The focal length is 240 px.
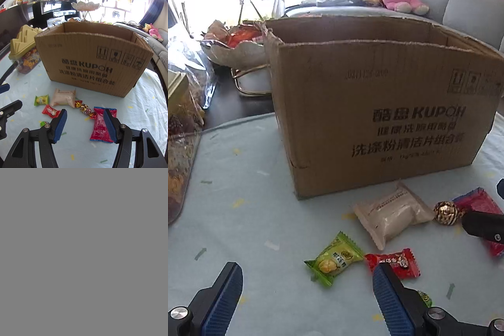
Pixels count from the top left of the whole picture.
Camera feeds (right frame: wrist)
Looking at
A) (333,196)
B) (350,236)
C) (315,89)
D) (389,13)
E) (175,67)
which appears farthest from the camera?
(389,13)

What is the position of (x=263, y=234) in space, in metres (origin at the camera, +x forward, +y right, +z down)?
(0.203, -0.065, 0.060)

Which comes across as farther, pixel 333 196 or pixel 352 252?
pixel 333 196

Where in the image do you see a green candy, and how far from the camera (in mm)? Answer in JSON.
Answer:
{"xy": [335, 258], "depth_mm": 174}

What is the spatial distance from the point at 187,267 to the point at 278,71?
0.181 metres

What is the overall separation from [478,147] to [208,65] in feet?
1.802

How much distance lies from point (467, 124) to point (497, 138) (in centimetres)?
17.9

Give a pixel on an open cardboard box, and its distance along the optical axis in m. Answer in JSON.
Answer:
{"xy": [385, 103], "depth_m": 0.181}

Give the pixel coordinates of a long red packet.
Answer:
(480,208)

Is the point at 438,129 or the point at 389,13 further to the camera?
the point at 389,13

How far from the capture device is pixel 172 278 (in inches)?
6.35

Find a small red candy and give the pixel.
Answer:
[396, 263]

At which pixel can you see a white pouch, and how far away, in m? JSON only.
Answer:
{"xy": [389, 214], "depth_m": 0.194}

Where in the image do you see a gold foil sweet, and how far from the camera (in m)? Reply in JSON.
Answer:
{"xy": [447, 213], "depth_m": 0.208}

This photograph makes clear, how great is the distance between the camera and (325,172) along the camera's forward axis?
0.216 meters

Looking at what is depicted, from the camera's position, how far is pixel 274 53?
0.152 meters

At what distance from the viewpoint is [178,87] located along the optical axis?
24.4cm

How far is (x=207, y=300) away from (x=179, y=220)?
181 millimetres

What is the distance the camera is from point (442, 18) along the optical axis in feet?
5.403

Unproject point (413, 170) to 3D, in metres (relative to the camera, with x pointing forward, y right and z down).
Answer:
(0.251, 0.083, 0.001)

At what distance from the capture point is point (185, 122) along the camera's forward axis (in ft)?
0.874

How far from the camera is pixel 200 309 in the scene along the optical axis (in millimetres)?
65

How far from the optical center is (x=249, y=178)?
25.5cm
